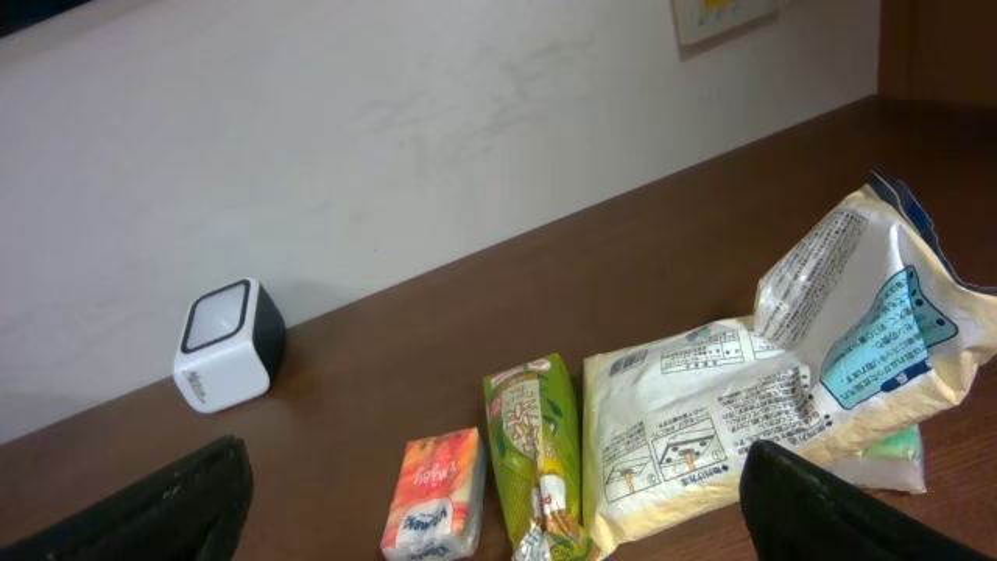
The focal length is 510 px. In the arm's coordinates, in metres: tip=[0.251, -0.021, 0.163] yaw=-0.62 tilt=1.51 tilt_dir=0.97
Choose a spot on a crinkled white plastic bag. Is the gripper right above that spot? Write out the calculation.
Crinkled white plastic bag: at (863, 345)
Going straight down, the gripper lands: below the picture
Error right in the picture ≈ 0.121 m
Error up in the picture ≈ 0.094 m
Picture right, in the arm's axes = (cos(yaw), sin(yaw)) = (cos(-0.62), sin(-0.62)) = (0.814, -0.581)
Picture up, in the arm's axes = (-sin(yaw), cos(yaw)) = (0.581, 0.814)
Move = error right * picture right + error up * picture up = 0.121 * (0.814, -0.581) + 0.094 * (0.581, 0.814) = (0.153, 0.006) m
New position = tip + move = (0.251, -0.021) + (0.153, 0.006) = (0.404, -0.015) m
Distance to move = sqrt(0.153^2 + 0.006^2) = 0.153 m
Lined up (within 0.02 m)? 0.153 >= 0.02, so no
